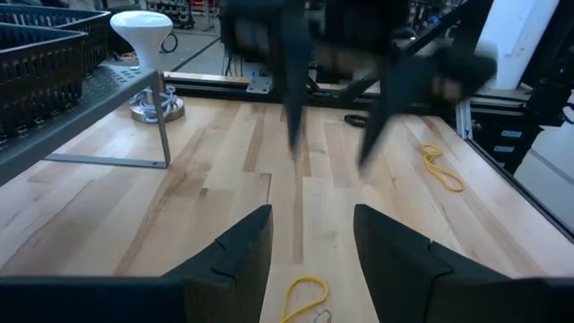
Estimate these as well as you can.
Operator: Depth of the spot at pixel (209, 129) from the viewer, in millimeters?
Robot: 520 mm.
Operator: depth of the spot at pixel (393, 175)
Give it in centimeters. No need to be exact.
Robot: Somewhere near 44 cm.
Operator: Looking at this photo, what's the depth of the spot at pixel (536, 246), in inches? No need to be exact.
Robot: Close to 13 in.
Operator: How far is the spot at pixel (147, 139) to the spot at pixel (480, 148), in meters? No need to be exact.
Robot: 0.59 m or so.
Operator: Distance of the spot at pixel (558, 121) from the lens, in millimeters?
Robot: Approximately 663 mm.
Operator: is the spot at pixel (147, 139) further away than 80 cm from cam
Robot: no
